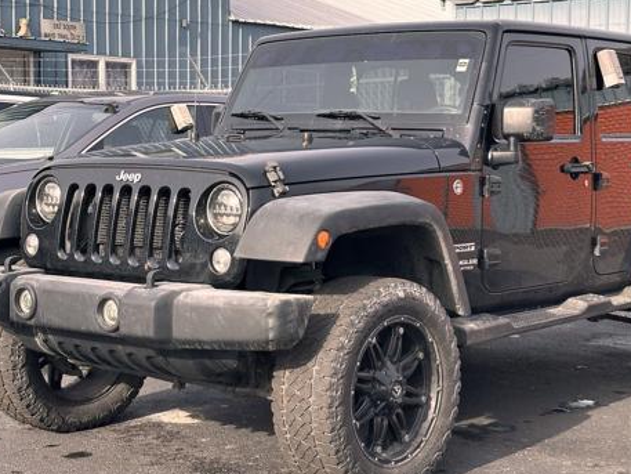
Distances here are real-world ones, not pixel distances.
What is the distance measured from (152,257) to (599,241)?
2.68 m

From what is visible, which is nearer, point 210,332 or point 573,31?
point 210,332

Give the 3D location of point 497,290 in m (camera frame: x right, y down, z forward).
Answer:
(0.88, 0.26, 5.52)

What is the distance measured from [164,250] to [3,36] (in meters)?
12.8

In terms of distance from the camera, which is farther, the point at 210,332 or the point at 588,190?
the point at 588,190

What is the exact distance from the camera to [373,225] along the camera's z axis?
4540 mm

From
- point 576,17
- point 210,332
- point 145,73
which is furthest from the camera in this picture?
point 145,73

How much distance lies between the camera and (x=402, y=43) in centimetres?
572

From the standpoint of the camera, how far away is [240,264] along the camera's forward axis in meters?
4.46

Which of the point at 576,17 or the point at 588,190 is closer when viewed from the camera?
the point at 588,190

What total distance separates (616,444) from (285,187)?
7.44ft

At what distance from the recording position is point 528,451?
5.47m

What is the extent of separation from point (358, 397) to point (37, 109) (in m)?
4.25

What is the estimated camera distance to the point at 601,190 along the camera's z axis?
616 cm

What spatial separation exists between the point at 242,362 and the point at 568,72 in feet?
8.58

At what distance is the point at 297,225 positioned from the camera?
428cm

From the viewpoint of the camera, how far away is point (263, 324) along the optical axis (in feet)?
13.7

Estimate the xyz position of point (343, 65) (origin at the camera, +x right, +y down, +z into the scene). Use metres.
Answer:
(0.14, -0.87, 5.82)

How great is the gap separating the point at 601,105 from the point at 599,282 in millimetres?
968

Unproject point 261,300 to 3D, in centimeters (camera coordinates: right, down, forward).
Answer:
(-20, 23, 421)

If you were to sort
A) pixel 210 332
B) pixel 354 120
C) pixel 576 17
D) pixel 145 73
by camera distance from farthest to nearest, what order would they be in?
pixel 145 73, pixel 576 17, pixel 354 120, pixel 210 332

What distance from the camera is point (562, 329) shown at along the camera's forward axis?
8.76m

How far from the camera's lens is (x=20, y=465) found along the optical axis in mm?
5214
